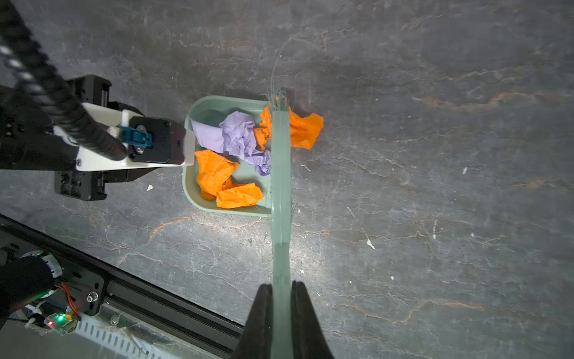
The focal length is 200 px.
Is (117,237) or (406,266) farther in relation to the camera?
(117,237)

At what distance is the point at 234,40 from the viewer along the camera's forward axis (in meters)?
0.27

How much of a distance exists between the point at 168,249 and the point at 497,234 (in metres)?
0.46

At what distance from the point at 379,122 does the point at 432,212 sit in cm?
13.5

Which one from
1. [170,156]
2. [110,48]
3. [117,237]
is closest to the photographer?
[170,156]

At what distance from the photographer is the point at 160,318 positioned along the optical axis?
0.32 m

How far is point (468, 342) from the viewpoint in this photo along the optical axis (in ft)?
0.93

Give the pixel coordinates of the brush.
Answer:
(281, 186)

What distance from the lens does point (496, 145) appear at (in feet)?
0.84

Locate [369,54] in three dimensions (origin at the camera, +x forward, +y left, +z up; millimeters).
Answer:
(257, -114, 149)

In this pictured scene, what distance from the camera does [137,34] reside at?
11.01 inches

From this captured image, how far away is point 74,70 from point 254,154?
0.970 feet

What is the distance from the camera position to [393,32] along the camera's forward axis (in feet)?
0.83

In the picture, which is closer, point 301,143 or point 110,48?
point 301,143

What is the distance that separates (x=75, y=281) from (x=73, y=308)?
4.3 centimetres

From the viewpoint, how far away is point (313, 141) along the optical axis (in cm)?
26.3

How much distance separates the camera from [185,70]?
0.915ft

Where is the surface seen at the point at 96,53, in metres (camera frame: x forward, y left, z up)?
(0.287, 0.264, 0.168)
